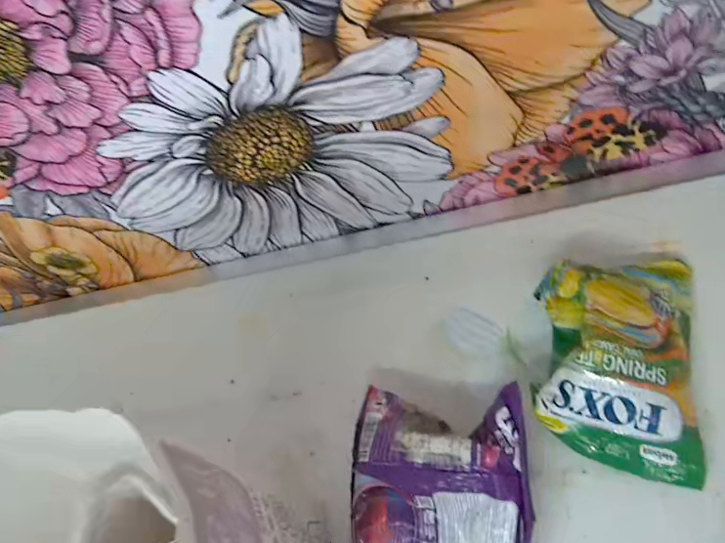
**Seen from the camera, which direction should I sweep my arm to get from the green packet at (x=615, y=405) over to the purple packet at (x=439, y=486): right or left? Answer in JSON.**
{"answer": "left"}

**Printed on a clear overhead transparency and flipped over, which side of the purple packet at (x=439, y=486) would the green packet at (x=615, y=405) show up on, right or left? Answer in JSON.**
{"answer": "left"}

